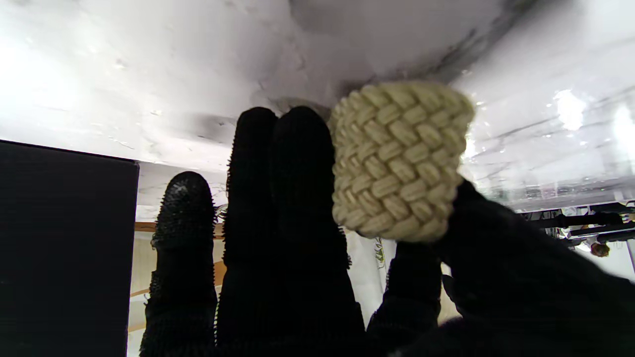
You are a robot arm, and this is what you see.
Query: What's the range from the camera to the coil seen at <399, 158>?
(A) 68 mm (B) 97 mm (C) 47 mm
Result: A
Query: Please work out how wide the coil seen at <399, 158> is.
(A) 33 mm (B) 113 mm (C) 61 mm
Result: A
